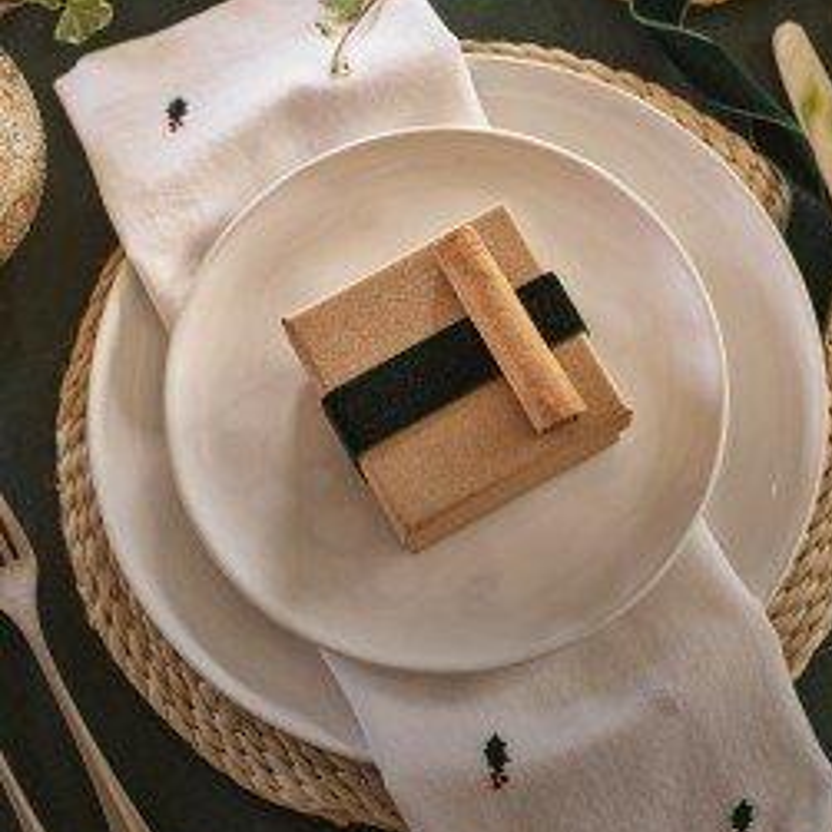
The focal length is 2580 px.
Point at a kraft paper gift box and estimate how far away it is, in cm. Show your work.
Location: (459, 379)
Edge pixels: (286, 323), (621, 429)
Apparent size = √((621 - 286)² + (429 - 323)²) = 351 px
True size ≈ 12.9 cm
Distance = focal length × true size / apparent size = 2580 × 12.9 / 351 = 94.8 cm
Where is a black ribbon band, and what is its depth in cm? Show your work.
Location: (439, 369)
Edge pixels: (336, 429), (568, 296)
Apparent size = √((568 - 336)² + (429 - 296)²) = 267 px
True size ≈ 9.8 cm
Distance = focal length × true size / apparent size = 2580 × 9.8 / 267 = 94.7 cm
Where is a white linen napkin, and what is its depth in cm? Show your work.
Location: (253, 104)
Edge pixels: (101, 187), (429, 4)
Apparent size = √((429 - 101)² + (187 - 4)²) = 376 px
True size ≈ 15.0 cm
Distance = focal length × true size / apparent size = 2580 × 15.0 / 376 = 102.9 cm
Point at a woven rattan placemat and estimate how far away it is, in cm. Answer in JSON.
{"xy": [356, 780], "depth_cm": 96.7}
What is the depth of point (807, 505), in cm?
98.5
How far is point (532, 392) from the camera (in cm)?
93.8
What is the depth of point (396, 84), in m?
1.03
